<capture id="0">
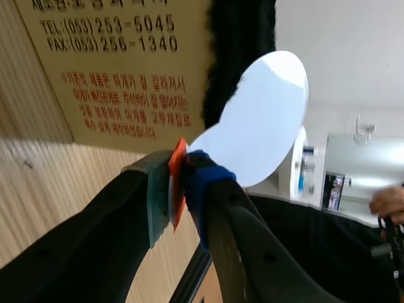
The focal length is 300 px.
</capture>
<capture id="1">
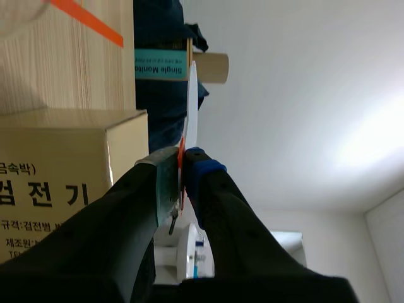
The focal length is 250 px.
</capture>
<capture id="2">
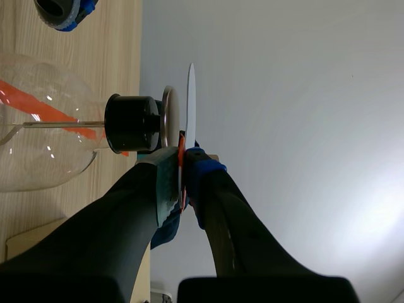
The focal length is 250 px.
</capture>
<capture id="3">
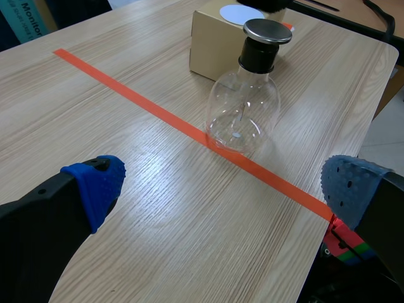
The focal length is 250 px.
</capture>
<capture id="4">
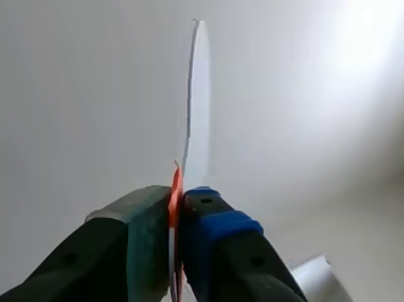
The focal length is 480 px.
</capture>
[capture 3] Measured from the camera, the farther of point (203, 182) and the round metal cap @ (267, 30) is point (203, 182).
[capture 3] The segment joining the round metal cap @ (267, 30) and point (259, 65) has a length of 3.3 cm.
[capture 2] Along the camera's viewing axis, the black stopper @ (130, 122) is 14.9 cm out.
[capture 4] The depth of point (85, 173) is 145.7 cm.
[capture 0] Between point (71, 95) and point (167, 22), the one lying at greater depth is point (71, 95).
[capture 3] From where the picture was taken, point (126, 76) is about 42.4 cm away.
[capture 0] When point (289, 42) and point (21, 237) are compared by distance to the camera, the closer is point (21, 237).
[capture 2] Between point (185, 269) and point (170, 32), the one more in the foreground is point (170, 32).
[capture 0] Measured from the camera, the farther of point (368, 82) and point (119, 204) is point (368, 82).
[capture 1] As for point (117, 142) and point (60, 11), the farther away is point (60, 11).
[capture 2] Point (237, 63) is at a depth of 94.2 cm.
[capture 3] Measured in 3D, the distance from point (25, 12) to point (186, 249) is 56.0 cm.
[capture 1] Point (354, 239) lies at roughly 232.9 cm from the camera.
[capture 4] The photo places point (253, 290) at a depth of 7.9 cm.
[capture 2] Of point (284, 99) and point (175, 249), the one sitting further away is point (175, 249).
